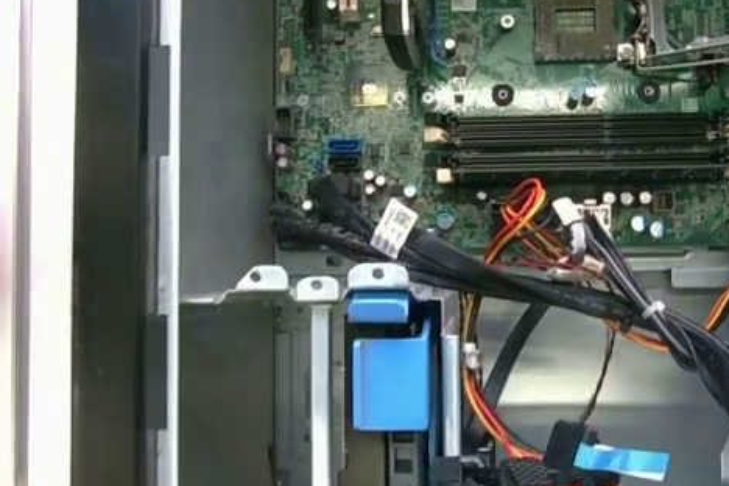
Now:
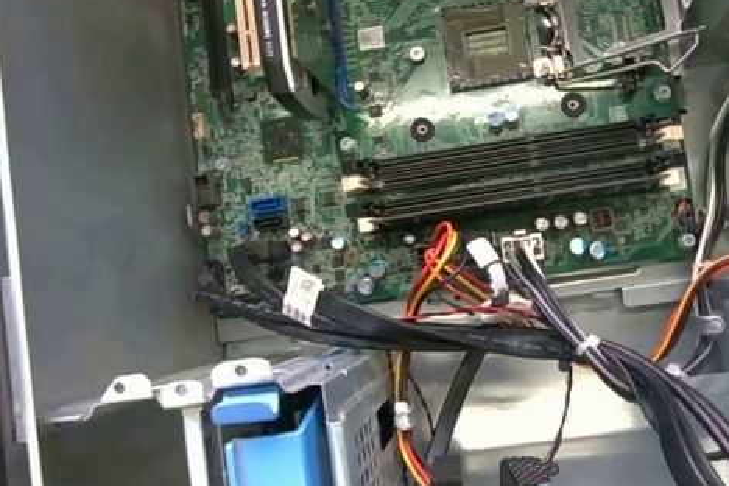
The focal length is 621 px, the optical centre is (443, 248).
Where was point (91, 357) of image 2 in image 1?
[196, 256]
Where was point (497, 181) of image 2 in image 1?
[570, 153]
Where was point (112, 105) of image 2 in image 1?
[226, 22]
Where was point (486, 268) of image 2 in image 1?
[570, 226]
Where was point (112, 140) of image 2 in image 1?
[224, 57]
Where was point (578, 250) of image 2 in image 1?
[639, 227]
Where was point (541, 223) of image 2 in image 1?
[608, 197]
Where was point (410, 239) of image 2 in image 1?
[482, 195]
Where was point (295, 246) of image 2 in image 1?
[368, 189]
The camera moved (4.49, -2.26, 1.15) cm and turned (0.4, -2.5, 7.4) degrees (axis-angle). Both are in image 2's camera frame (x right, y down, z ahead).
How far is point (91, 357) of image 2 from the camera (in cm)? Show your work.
Match in image 1: (196, 256)
Lens distortion: small
Without the rotation = (196, 256) rotated by (-0.4, 2.5, -7.4) degrees = (230, 290)
Parallax in x = 230 − 91 = 139 px
Pixels from centre = 230 − 443 = -213 px
Depth = (focal length × move right − pixels from centre × move ahead) ÷ parallax = (621 × 4.49 − (-213) × 1.15) ÷ 139 = (2788.29 − (-244.95)) ÷ 139 = 3033.24 ÷ 139 = 21.8 cm
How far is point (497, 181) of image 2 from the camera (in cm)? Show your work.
Match in image 1: (570, 153)
Lens distortion: small
Without the rotation = (570, 153) rotated by (-0.4, 2.5, -7.4) degrees = (585, 139)
Parallax in x = 585 − 497 = 88 px
Pixels from centre = 585 − 443 = 142 px
Depth = (focal length × move right − pixels from centre × move ahead) ÷ parallax = (621 × 4.49 − 142 × 1.15) ÷ 88 = (2788.29 − 163.3) ÷ 88 = 2624.99 ÷ 88 = 29.8 cm
